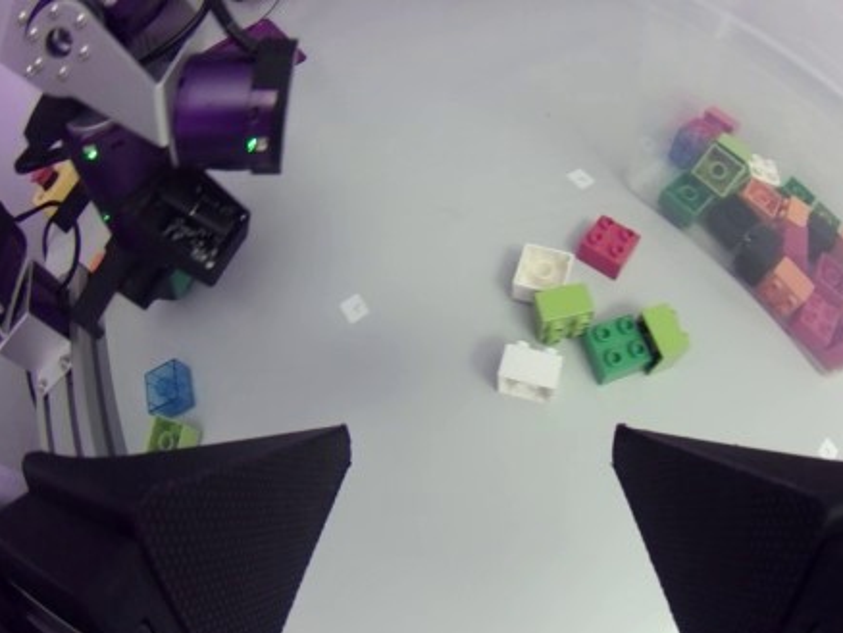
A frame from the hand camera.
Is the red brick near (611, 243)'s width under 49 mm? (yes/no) yes
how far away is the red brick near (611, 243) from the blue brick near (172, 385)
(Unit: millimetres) ~314 mm
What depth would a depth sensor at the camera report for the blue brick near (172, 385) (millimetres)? ~241 mm
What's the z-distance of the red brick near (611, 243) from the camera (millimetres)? ~278 mm
